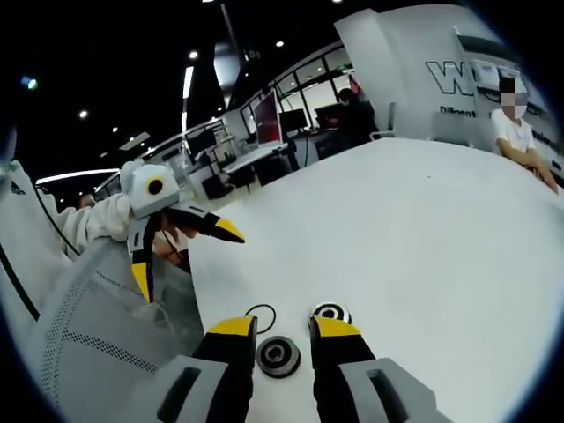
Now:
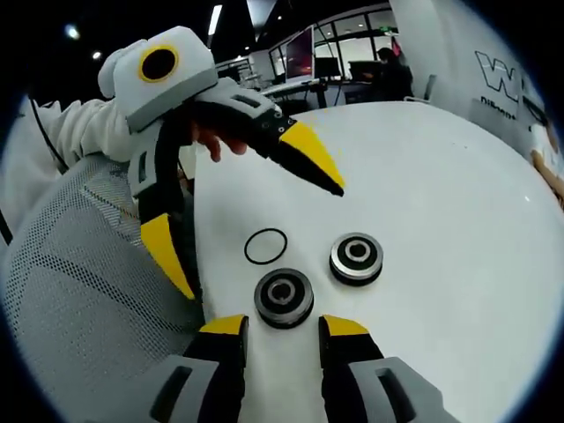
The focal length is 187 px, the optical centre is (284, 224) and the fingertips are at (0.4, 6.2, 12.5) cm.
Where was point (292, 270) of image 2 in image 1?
[281, 336]
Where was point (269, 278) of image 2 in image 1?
[265, 344]
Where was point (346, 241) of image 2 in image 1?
[319, 309]
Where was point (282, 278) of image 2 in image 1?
[274, 343]
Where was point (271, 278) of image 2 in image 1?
[266, 344]
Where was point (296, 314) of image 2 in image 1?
[287, 367]
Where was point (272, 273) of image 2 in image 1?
[267, 340]
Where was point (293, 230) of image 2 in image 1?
[279, 302]
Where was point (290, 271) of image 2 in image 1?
[279, 338]
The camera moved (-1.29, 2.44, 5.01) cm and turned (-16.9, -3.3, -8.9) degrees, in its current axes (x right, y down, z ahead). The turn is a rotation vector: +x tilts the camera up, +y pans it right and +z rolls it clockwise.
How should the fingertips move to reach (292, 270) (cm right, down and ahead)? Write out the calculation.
Same point in image 1: (281, 336)
Lens distortion: too large to triangulate
Estimated depth ~ 13.7 cm
Right of the camera = (x - centre x) * depth / focal length = (292 - 284) * 13.7 / 187 = 0.6 cm
Down from the camera = (y - centre y) * depth / focal length = (270 - 224) * 13.7 / 187 = 3.4 cm
Offset = (right, down, depth) - fingertips = (0.6, 3.4, 13.7) - (0.4, 6.2, 12.5) = (0.2, -2.8, 1.2) cm
Between the fingers? no
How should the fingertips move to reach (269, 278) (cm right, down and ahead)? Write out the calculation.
Same point in image 1: (265, 344)
Lens distortion: too large to triangulate
Estimated depth ~ 13.4 cm
Right of the camera ~ -1.1 cm
Down from the camera ~ 4.1 cm
Offset = (right, down, depth) - fingertips = (-1.1, 4.1, 13.4) - (0.4, 6.2, 12.5) = (-1.5, -2.1, 0.9) cm
Between the fingers? no
